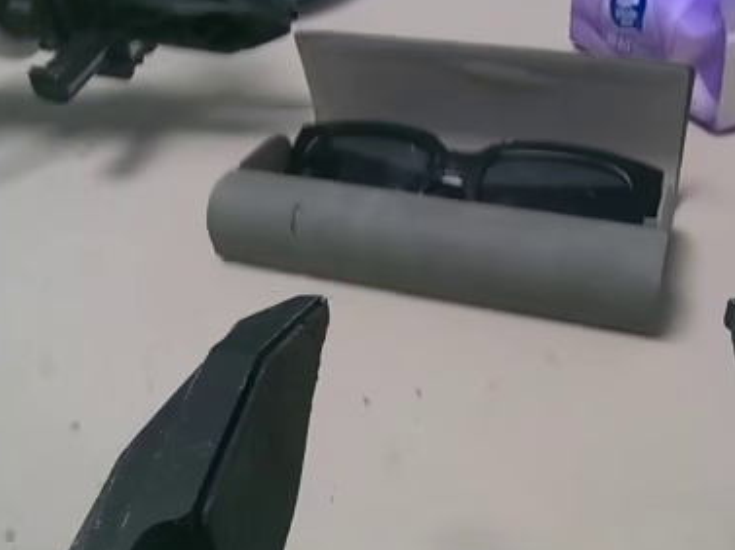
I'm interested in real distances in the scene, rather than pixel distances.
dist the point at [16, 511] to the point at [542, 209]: 7 inches
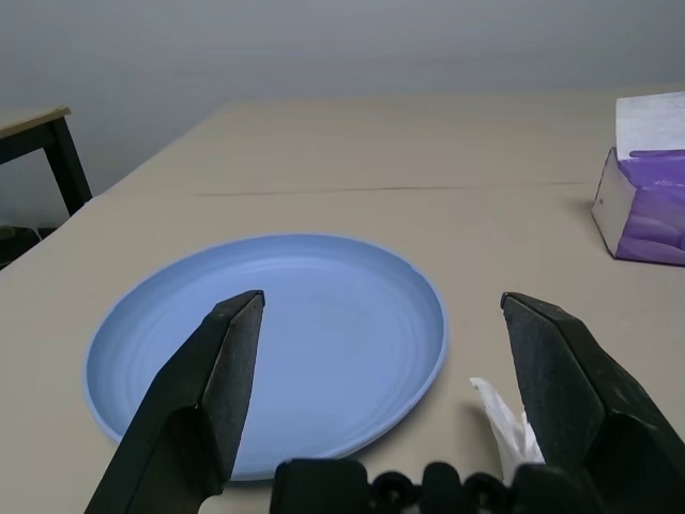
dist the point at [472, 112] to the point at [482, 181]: 14 inches
